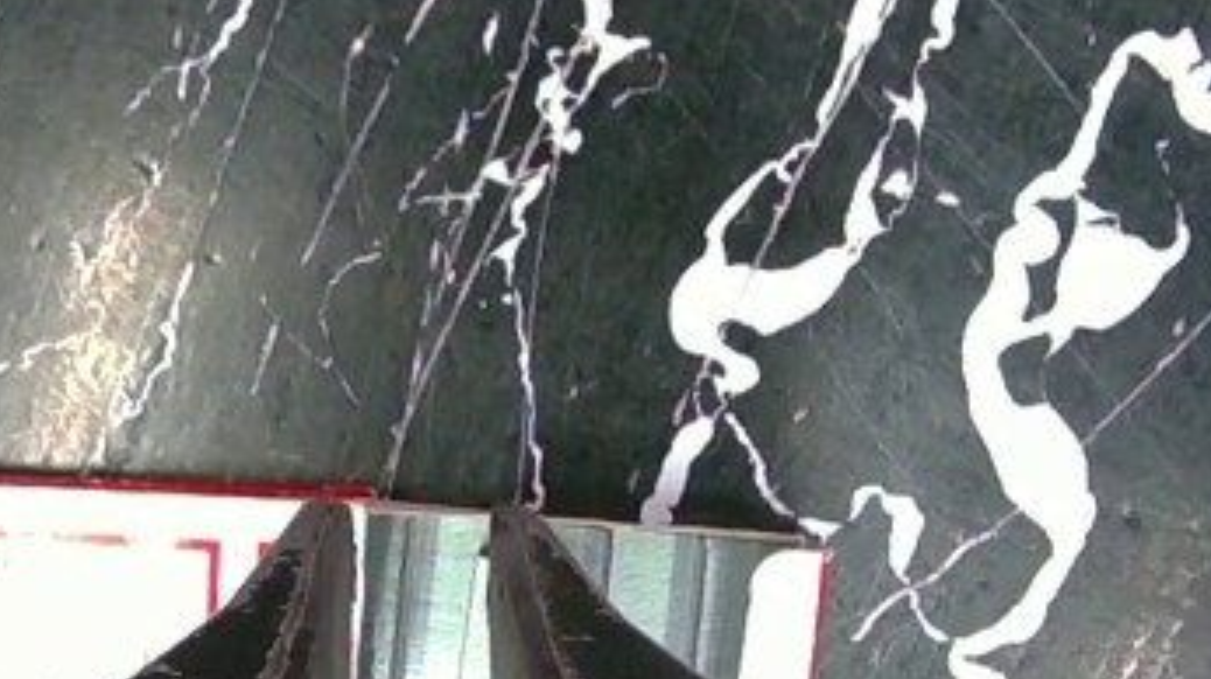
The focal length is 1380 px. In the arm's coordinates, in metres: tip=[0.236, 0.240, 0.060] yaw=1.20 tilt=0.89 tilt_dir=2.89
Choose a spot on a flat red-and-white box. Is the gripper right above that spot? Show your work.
Flat red-and-white box: pixel (64, 607)
Where the gripper would land: (480, 509)
Gap right in the picture ~ -0.058 m
Gap up in the picture ~ -0.014 m
Picture right, in the arm's axes = (cos(yaw), sin(yaw)) = (cos(1.20), sin(1.20)) = (0.362, 0.932)
Picture up, in the arm's axes = (-sin(yaw), cos(yaw)) = (-0.932, 0.362)
Move = gap right * picture right + gap up * picture up = -0.058 * (0.362, 0.932) + (-0.014) * (-0.932, 0.362) = (-0.008, -0.059) m
Goal = tip + move = (0.236, 0.240) + (-0.008, -0.059) = (0.228, 0.181) m
Distance to move = sqrt((-0.008)**2 + (-0.059)**2) = 0.060 m
Lined up (within 0.02 m)? 0.060 >= 0.02, so no
